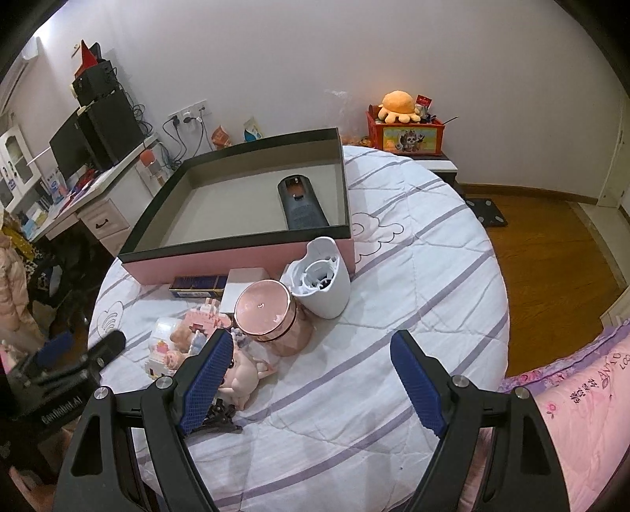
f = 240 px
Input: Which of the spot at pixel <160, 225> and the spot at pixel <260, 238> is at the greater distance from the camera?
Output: The spot at pixel <160, 225>
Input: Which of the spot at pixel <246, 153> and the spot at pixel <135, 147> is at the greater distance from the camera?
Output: The spot at pixel <135, 147>
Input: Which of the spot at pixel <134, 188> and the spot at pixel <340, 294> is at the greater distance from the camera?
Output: The spot at pixel <134, 188>
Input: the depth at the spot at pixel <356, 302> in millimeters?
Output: 209 millimetres
